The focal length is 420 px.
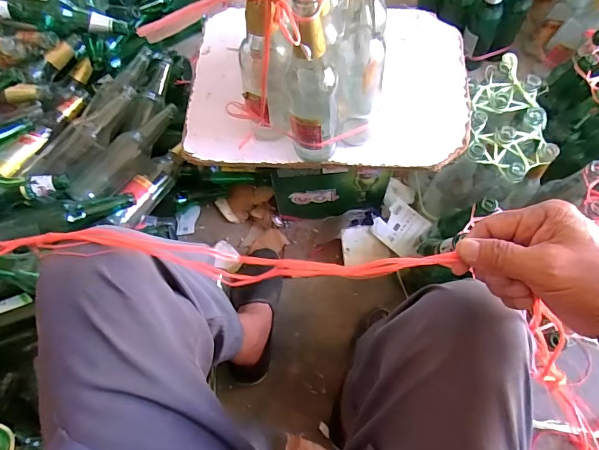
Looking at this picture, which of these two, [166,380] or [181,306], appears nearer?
[166,380]

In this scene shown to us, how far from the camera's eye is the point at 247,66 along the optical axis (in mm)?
559

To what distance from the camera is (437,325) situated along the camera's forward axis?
0.356m

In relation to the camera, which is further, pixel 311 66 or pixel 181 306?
pixel 311 66

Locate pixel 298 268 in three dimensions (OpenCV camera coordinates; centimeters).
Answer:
(-0.1, 3.8, 36.5)

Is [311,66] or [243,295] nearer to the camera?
[311,66]

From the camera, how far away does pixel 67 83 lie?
82.1 cm

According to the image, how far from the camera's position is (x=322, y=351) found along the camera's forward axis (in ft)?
2.616

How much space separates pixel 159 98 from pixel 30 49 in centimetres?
23.1

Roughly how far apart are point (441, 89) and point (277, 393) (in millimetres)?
600

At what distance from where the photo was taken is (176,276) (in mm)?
432

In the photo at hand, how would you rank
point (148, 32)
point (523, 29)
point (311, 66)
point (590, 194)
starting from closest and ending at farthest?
1. point (148, 32)
2. point (311, 66)
3. point (590, 194)
4. point (523, 29)

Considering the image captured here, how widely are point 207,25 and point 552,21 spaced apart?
30.58 inches

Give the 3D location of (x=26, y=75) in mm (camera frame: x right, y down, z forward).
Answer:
(-504, -275, 775)

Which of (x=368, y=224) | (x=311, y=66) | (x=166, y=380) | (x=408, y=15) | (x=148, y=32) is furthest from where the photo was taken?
(x=368, y=224)

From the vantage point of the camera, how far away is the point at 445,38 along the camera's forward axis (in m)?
0.715

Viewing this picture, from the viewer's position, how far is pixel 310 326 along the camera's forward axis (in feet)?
2.655

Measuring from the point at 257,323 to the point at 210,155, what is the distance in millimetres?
287

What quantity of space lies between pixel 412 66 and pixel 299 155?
255mm

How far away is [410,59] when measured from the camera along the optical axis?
2.308ft

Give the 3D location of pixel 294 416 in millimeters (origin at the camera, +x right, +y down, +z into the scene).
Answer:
(-8, 341, 738)

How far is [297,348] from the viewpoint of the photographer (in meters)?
0.794

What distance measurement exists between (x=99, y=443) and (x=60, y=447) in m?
0.031
